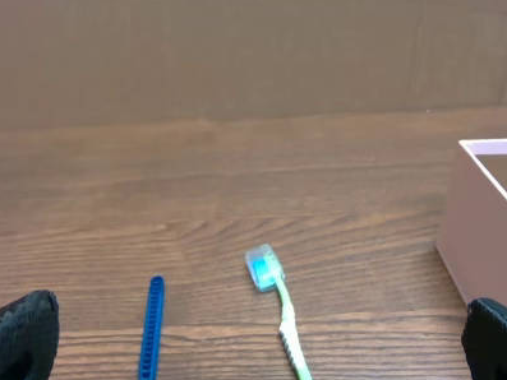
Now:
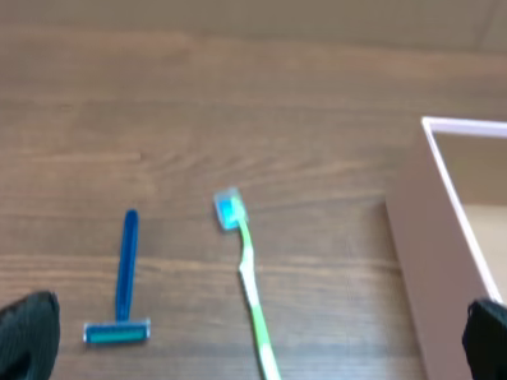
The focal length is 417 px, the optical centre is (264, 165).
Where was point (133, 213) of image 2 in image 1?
[158, 279]
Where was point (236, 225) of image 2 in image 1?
[272, 283]
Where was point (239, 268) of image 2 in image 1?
[279, 329]
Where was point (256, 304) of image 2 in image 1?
[302, 367]
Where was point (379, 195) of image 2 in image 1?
[429, 242]
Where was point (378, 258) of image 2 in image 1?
[442, 307]
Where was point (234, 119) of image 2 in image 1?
[261, 185]
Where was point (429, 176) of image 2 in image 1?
[481, 195]
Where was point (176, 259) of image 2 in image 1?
[207, 325]
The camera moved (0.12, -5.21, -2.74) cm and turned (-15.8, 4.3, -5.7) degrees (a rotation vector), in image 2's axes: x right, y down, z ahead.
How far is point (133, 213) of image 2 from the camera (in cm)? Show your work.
Same point in image 1: (158, 279)
Lens distortion: small
Corrected for the turn = (158, 279) rotated by (15.8, -4.3, 5.7) degrees = (123, 150)
Disparity in y = 150 - 213 = -63 px
Pixels from centre = 150 - 165 = -15 px
Depth = (focal length × move down - pixels from centre × move ahead) / disparity = (417 × (-5.21) - (-15) × (-2.74)) / (-63) = (-2172.57 - 41.1) / (-63) = -2213.67 / (-63) = 35.1 cm
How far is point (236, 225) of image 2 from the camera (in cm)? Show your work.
Same point in image 1: (272, 283)
Lens distortion: small
Corrected for the turn = (272, 283) rotated by (15.8, -4.3, 5.7) degrees = (235, 164)
Disparity in y = 164 - 225 = -61 px
Pixels from centre = 164 - 165 = -1 px
Depth = (focal length × move down - pixels from centre × move ahead) / disparity = (417 × (-5.21) - (-1) × (-2.74)) / (-61) = (-2172.57 - 2.74) / (-61) = -2175.31 / (-61) = 35.7 cm
